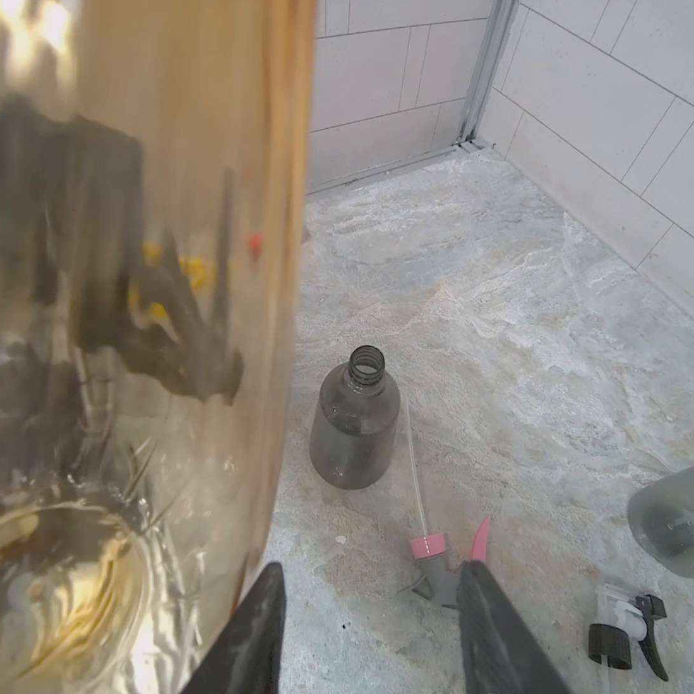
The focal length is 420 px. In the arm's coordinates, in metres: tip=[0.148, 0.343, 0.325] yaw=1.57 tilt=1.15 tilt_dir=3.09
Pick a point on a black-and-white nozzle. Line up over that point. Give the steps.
Black-and-white nozzle: pixel (628, 632)
Spot straight below the gripper: (333, 672)
Error right in the image ≈ 0.259 m
Error up in the image ≈ 0.029 m
Image right, in the arm's axes = (cos(yaw), sin(yaw)) = (cos(1.57), sin(1.57)) = (0.001, 1.000)
Image up, in the arm's axes = (-sin(yaw), cos(yaw)) = (-1.000, 0.001)
Move = error right · image right + error up · image up = 0.259 · (0.001, 1.000) + 0.029 · (-1.000, 0.001) = (-0.029, 0.259) m
Target = tip + move = (0.148, 0.343) + (-0.029, 0.259) = (0.119, 0.602) m
Length of the move = √((-0.029)² + 0.259²) = 0.261 m
Lined up before moving (within 0.02 m)? 0.261 ≥ 0.02, so no
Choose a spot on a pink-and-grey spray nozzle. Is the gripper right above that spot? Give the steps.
Pink-and-grey spray nozzle: pixel (430, 559)
Spot straight below the gripper: (333, 672)
Error right in the image ≈ 0.080 m
Error up in the image ≈ 0.074 m
Image right, in the arm's axes = (cos(yaw), sin(yaw)) = (cos(1.57), sin(1.57)) = (0.001, 1.000)
Image up, in the arm's axes = (-sin(yaw), cos(yaw)) = (-1.000, 0.001)
Move = error right · image right + error up · image up = 0.080 · (0.001, 1.000) + 0.074 · (-1.000, 0.001) = (-0.074, 0.080) m
Target = tip + move = (0.148, 0.343) + (-0.074, 0.080) = (0.074, 0.423) m
Length of the move = √((-0.074)² + 0.080²) = 0.109 m
Lined up (within 0.02 m)? 0.109 ≥ 0.02, so no
